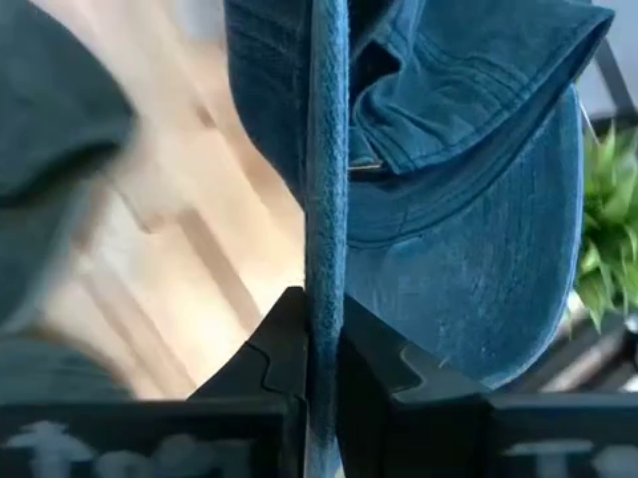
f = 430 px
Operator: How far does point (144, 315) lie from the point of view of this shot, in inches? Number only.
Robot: 12.4
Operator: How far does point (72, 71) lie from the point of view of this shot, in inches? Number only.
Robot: 10.9
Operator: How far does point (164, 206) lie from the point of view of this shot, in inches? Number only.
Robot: 12.4
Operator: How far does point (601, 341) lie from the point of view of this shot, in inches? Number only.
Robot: 17.7
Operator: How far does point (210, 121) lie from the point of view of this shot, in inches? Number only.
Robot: 12.8
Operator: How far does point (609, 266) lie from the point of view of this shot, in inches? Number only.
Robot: 12.3
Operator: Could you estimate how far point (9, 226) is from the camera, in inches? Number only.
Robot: 10.2
